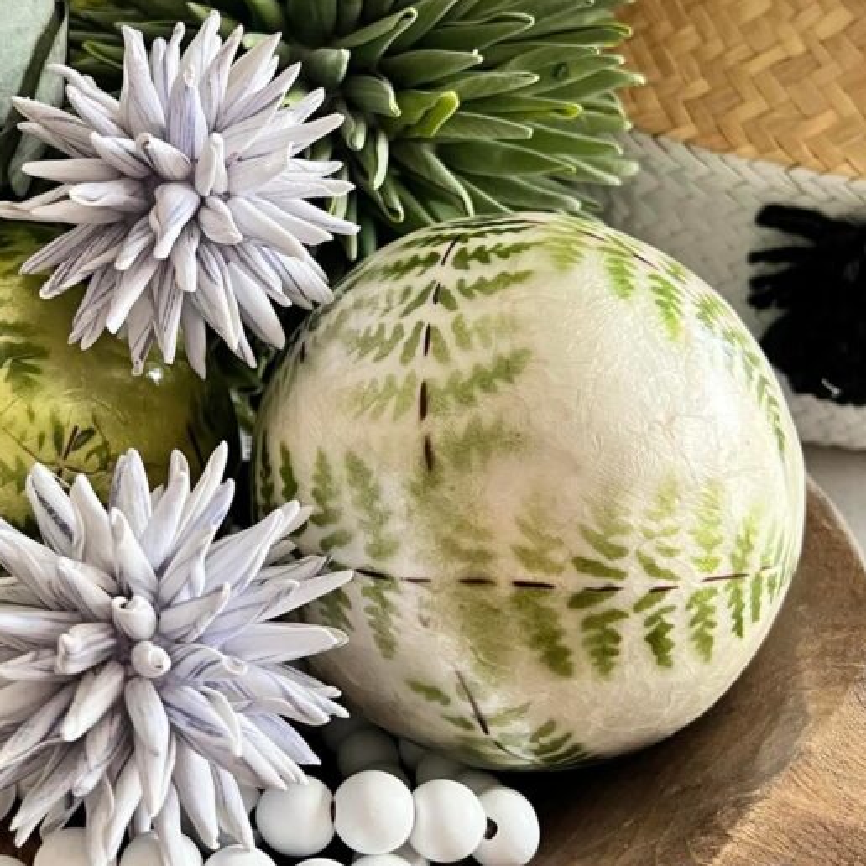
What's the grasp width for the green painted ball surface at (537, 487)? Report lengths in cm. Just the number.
10.2

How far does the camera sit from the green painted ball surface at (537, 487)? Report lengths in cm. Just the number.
39.0

